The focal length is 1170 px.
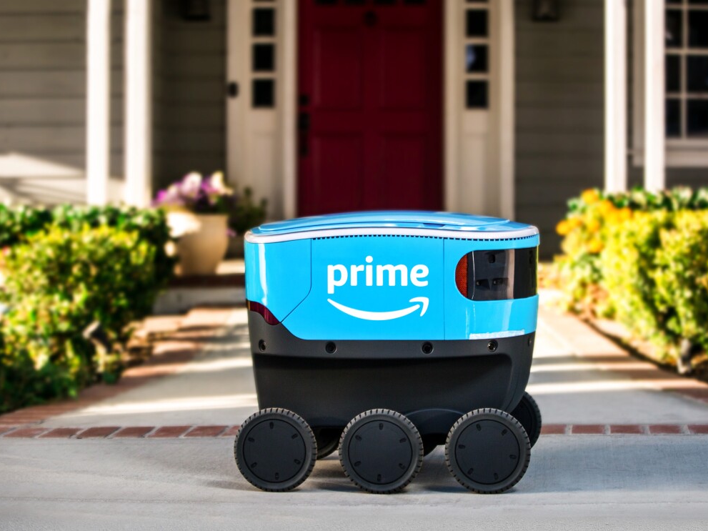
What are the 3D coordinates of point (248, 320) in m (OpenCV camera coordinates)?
(-0.33, 0.18, 3.75)

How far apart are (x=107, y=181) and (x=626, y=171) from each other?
13.9 ft

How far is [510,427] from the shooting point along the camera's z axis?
143 inches

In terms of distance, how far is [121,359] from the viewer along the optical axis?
7105 millimetres

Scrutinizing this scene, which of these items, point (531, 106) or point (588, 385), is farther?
point (531, 106)

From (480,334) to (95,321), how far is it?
389 cm

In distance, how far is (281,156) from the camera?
34.7 ft

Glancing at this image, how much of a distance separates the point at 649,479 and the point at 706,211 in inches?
126

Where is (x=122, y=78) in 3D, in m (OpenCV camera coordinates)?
(-1.99, -1.60, 10.16)

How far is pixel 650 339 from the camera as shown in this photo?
6.82 meters

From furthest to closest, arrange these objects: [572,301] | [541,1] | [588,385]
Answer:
1. [541,1]
2. [572,301]
3. [588,385]

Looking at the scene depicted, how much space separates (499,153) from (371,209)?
1314mm

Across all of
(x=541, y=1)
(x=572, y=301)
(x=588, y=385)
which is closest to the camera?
(x=588, y=385)

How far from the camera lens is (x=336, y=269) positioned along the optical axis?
3.63 m

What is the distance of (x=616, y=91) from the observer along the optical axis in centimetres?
889

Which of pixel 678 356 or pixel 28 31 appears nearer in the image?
pixel 678 356

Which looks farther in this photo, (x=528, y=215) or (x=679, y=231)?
(x=528, y=215)

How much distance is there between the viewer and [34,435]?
493cm

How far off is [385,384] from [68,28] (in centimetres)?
748

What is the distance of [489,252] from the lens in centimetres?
362

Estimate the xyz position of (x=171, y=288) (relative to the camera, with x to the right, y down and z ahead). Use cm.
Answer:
(-137, 17, 891)

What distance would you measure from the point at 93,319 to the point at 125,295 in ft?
0.96

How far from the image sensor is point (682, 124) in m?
10.6
